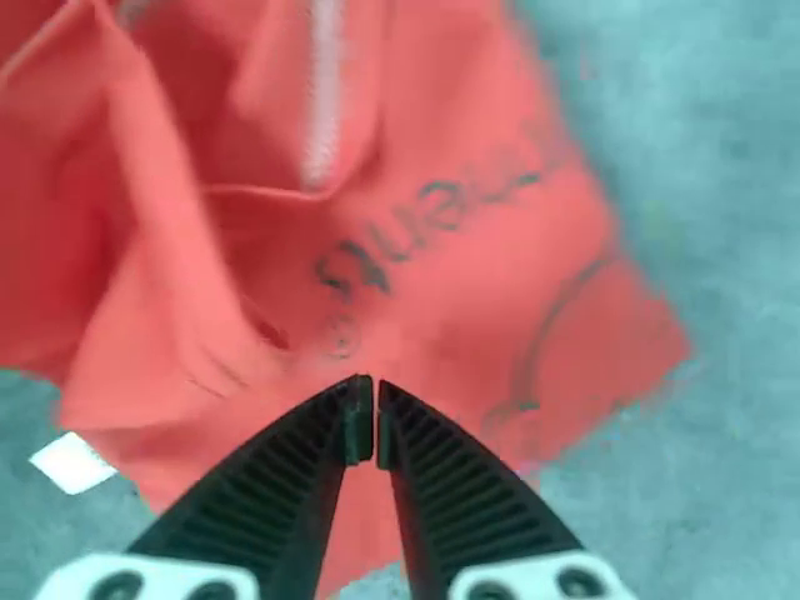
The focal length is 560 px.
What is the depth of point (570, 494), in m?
0.191
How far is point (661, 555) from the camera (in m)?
0.202
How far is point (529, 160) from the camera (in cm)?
15.5
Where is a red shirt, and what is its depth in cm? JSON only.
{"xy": [413, 239], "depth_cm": 16.2}
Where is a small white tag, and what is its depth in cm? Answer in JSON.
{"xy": [73, 463], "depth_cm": 18.0}
